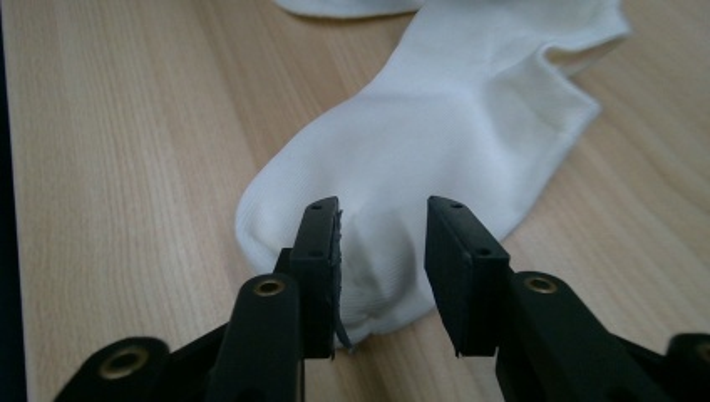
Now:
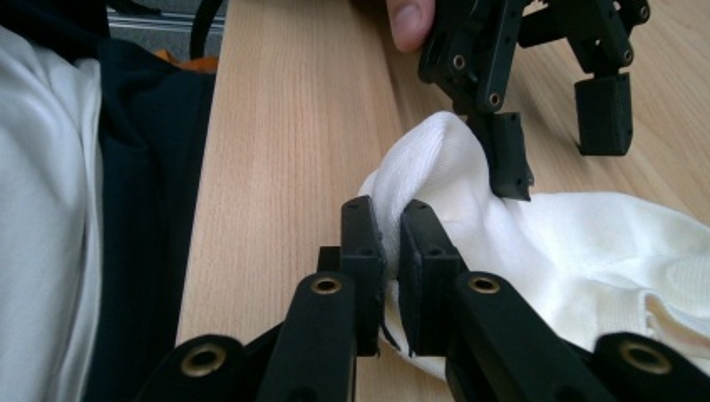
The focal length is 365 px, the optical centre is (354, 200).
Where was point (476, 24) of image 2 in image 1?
moved
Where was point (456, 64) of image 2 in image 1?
moved
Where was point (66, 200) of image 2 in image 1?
out of view
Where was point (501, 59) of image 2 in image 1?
moved
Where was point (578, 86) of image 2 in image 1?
moved
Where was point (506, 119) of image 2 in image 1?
moved
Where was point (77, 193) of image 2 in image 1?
out of view
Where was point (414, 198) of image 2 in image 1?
moved
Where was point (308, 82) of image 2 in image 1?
out of view
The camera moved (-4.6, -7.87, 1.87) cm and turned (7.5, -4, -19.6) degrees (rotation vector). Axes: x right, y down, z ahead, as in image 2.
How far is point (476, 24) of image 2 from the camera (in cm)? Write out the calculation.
Match in image 1: it moved, so can't triangulate
Estimated depth ≈ 14.6 cm
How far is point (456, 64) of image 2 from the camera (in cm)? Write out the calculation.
Match in image 1: it moved, so can't triangulate
Estimated depth ≈ 15.0 cm
